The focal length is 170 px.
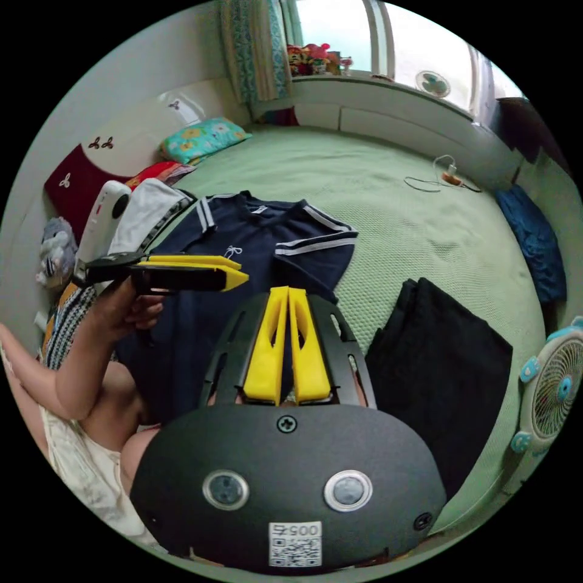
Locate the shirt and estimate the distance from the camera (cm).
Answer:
(255, 243), 33.0 cm

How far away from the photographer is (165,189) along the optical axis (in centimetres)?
40.3

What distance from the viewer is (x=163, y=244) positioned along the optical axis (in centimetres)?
35.1

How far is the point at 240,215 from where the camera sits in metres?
0.370

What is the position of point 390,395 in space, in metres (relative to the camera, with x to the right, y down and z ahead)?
(0.106, 0.110, 0.148)

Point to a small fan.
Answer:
[555, 388]

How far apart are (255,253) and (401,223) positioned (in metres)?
0.339

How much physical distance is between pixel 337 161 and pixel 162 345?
808 mm

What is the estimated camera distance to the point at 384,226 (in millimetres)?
328

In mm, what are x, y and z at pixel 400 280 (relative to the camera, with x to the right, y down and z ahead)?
(185, -25, 259)

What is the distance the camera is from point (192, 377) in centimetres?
21.8

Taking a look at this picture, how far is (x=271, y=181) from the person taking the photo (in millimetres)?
459

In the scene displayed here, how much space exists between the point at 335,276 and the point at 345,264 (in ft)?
0.104

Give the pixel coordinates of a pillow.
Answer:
(203,136)

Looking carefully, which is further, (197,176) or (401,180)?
(197,176)

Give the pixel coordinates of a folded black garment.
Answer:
(444, 364)

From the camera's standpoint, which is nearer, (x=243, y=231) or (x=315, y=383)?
(x=315, y=383)

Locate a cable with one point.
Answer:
[446,175]

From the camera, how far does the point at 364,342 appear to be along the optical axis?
0.719 ft

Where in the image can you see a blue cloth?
(531, 237)

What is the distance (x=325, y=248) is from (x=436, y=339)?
226mm

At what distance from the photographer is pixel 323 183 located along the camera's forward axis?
1.434 ft

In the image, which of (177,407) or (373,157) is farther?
(373,157)
